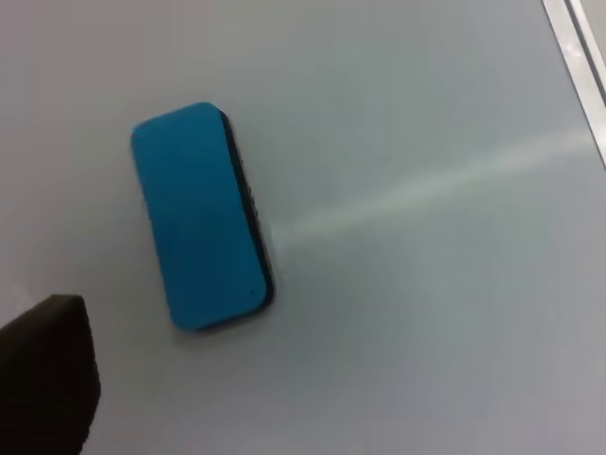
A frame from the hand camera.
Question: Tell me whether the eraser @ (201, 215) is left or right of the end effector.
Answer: left

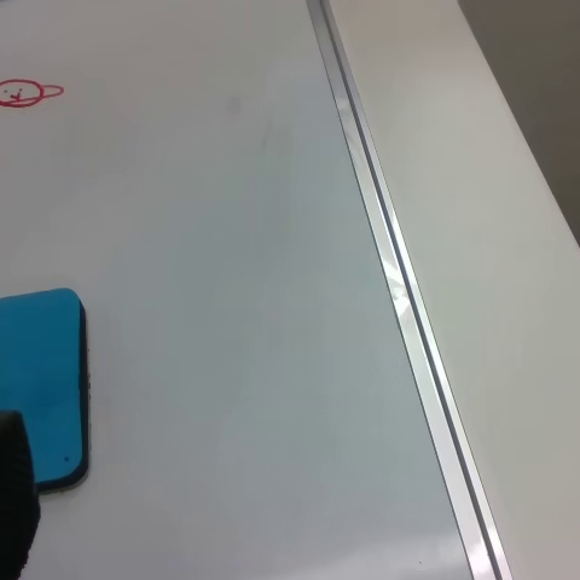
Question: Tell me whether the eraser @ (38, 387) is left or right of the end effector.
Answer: left

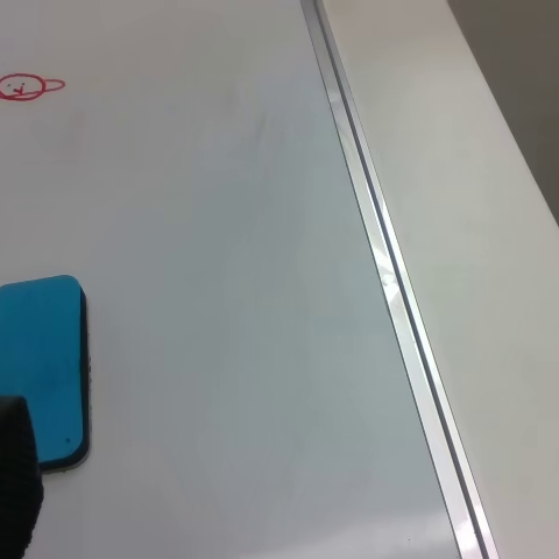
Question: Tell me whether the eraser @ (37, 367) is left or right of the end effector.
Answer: left

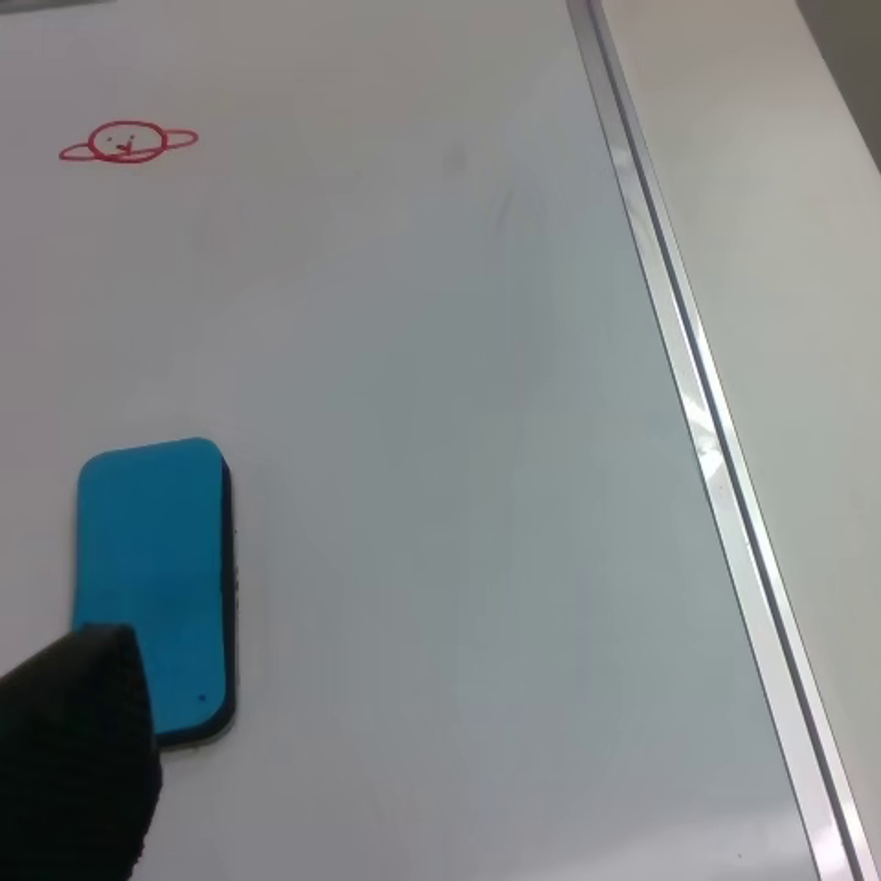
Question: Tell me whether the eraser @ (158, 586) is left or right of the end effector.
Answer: left

